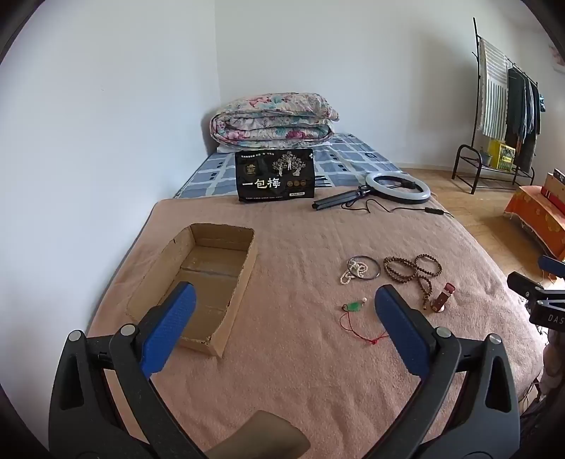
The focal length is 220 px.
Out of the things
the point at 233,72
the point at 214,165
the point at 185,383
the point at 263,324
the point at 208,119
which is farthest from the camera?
the point at 233,72

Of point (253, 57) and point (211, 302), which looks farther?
point (253, 57)

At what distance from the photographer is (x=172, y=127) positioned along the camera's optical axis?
75.6 cm

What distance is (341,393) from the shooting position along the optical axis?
0.719 feet

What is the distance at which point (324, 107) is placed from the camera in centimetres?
107.5

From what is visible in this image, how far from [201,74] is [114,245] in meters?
1.10

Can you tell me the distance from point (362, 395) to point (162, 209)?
2.317ft

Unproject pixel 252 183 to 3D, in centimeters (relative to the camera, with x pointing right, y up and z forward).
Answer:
(-9.0, 11.7, 63.1)

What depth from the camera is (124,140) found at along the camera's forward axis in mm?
467

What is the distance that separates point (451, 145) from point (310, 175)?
80.36 inches

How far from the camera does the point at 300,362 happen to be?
267 millimetres

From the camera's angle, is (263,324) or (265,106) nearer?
(263,324)

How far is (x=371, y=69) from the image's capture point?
1.33 metres

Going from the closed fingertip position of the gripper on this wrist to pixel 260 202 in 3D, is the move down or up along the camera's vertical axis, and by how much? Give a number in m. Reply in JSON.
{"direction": "up", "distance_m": 0.095}

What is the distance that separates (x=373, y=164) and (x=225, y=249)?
84.0 centimetres

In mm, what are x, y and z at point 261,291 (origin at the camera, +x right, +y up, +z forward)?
(-40, -126, 385)

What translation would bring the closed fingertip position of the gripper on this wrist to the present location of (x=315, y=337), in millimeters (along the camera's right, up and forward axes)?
(50, -142, 171)

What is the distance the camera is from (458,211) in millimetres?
1156

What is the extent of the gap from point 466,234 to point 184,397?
0.76 m

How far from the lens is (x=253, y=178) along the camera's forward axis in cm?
62.9

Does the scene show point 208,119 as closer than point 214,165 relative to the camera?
No

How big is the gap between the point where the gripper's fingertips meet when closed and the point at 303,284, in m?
0.28

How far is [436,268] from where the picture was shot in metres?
0.39

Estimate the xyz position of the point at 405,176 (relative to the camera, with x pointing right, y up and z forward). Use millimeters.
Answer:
(498, 186, 769)

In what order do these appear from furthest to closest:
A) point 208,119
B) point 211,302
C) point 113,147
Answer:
point 208,119 > point 113,147 > point 211,302

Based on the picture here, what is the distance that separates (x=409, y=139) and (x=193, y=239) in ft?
6.51

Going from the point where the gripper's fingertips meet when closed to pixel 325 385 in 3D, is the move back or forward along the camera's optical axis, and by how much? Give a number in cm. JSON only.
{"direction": "forward", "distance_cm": 10.2}
